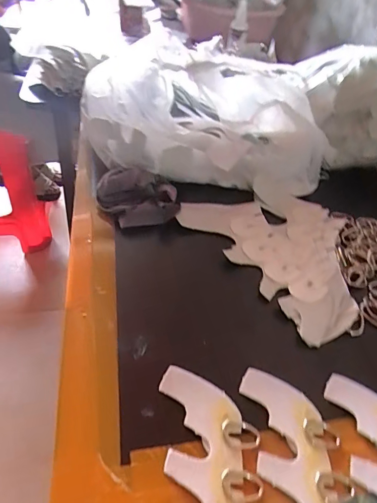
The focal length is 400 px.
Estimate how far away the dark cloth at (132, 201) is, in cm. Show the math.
Edge pixels: (96, 197), (177, 197)
Physical size ≈ 9.5 cm
Size in pixels = 177 - 96 = 81 px
Depth = focal length * physical size / size in pixels = 400 * 9.5 / 81 = 46.9 cm
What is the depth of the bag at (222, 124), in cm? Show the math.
Edge pixels: (81, 118), (332, 150)
Physical size ≈ 35.4 cm
Size in pixels = sqrt((332 - 81)^2 + (150 - 118)^2) = 253 px
Depth = focal length * physical size / size in pixels = 400 * 35.4 / 253 = 56.0 cm
